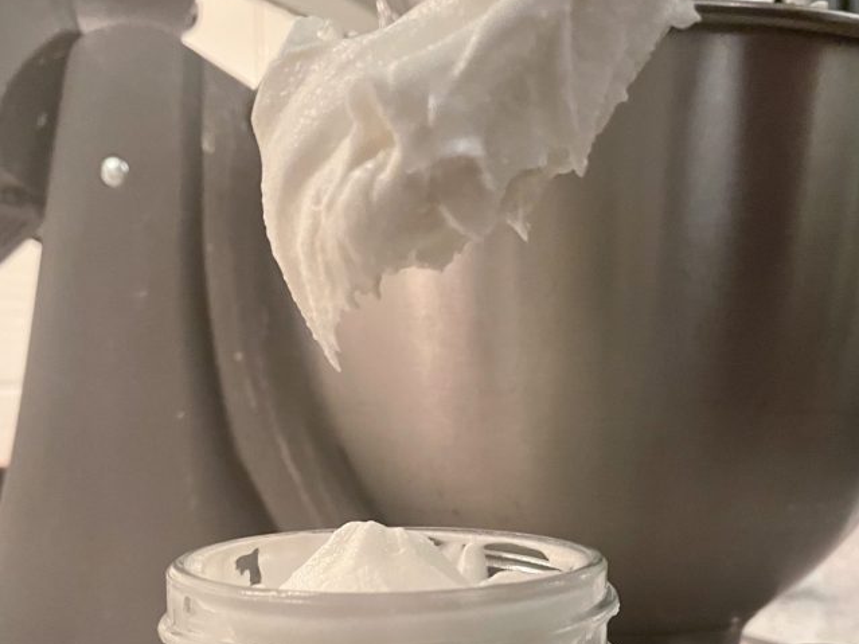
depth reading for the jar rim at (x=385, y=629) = 267 mm
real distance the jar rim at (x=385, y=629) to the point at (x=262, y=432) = 164 mm
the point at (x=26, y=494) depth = 419 mm
